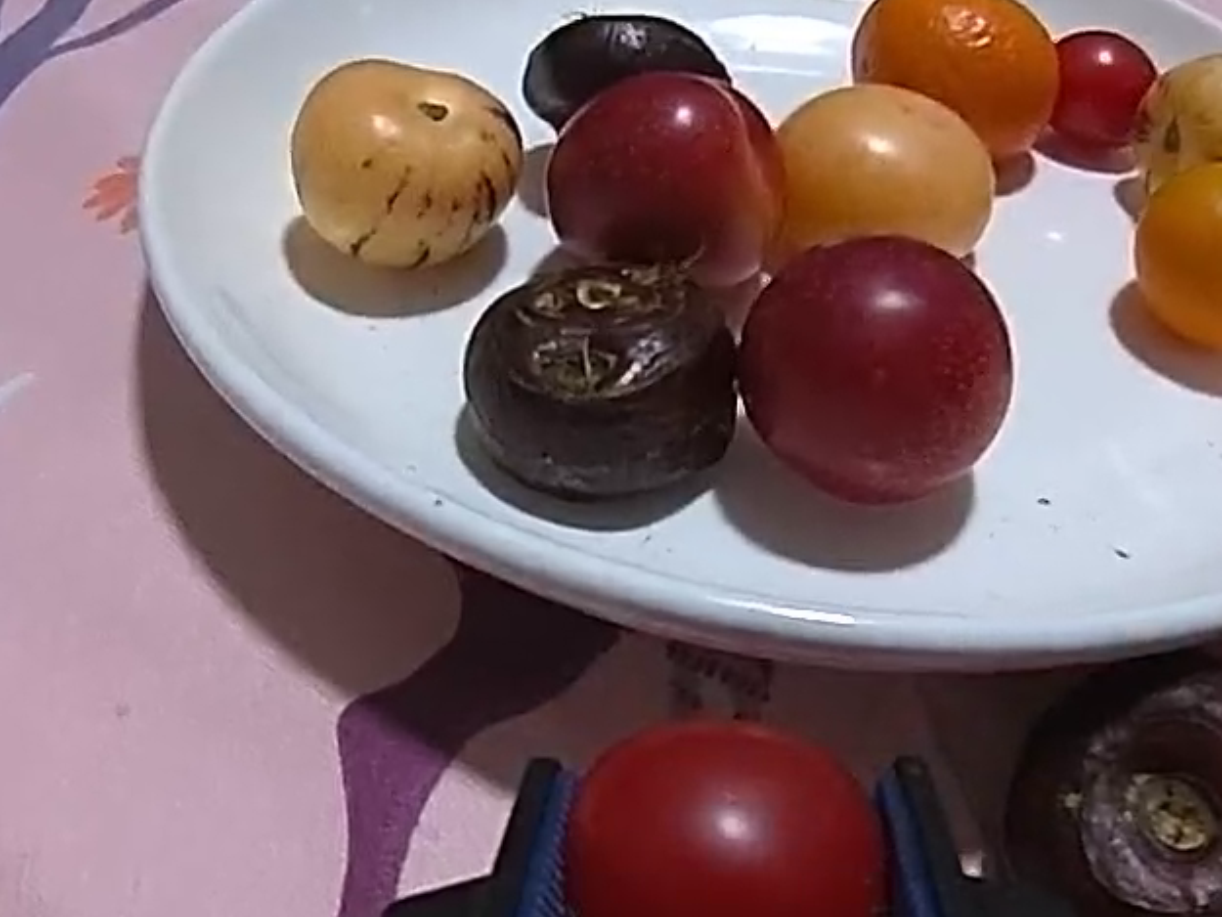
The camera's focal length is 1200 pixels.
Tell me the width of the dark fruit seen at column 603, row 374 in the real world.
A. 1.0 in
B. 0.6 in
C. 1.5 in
C
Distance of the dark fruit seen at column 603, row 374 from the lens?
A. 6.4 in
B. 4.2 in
A
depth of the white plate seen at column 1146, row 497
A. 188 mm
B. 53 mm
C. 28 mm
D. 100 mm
A
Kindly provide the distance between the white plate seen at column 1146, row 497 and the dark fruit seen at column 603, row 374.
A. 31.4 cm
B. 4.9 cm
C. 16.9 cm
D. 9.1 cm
D
